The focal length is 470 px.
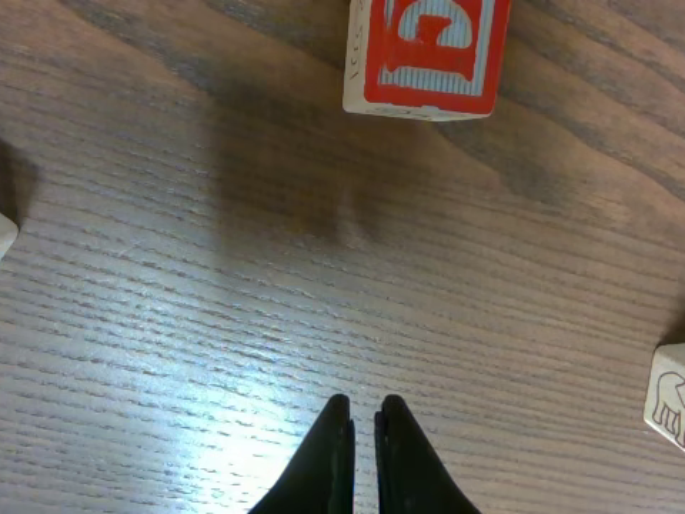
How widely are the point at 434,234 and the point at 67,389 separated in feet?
0.364

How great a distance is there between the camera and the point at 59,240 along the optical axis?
4.75 inches

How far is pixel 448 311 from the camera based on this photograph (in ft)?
0.460

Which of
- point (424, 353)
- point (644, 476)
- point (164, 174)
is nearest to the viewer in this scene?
point (164, 174)

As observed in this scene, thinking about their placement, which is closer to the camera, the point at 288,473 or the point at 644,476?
the point at 288,473

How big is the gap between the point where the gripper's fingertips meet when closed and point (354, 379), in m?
0.046

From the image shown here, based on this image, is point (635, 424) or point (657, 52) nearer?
point (657, 52)

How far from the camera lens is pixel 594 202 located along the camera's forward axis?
0.138m

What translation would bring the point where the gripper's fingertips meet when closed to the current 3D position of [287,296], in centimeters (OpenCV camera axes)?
(-1.8, -2.3, 3.7)

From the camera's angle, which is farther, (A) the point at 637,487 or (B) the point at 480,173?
(A) the point at 637,487

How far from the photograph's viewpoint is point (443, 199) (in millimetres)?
132

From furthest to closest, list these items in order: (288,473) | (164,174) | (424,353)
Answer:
(424,353), (164,174), (288,473)

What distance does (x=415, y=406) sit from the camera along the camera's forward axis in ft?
0.480

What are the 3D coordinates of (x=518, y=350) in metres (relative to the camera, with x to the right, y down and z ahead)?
(0.057, 0.030, 0.147)

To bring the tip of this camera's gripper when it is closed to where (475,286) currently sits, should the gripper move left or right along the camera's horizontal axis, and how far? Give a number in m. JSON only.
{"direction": "right", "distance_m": 0.038}

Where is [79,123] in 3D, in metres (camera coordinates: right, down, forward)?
(-0.064, -0.033, 0.115)

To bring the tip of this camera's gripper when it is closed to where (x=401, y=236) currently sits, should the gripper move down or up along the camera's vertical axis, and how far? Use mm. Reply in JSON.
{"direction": "up", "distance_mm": 40}

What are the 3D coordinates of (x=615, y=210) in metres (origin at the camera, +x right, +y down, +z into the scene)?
(0.085, -0.014, 0.140)

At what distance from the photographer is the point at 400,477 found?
0.061 metres

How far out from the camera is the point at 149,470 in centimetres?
13.9

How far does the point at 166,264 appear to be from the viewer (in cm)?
12.6

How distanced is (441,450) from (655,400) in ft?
0.250

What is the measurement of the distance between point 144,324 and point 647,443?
0.579 feet

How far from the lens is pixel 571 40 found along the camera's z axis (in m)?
0.126

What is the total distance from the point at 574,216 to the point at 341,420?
10.0 centimetres

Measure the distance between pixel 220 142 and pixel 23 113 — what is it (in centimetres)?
4.6

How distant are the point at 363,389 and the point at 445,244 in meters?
0.051
